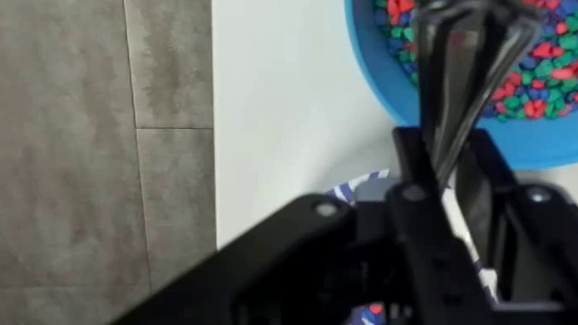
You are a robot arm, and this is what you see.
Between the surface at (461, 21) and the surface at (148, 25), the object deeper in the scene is the surface at (148, 25).
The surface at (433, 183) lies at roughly 0.13 m from the camera.
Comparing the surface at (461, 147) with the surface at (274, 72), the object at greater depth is the surface at (274, 72).
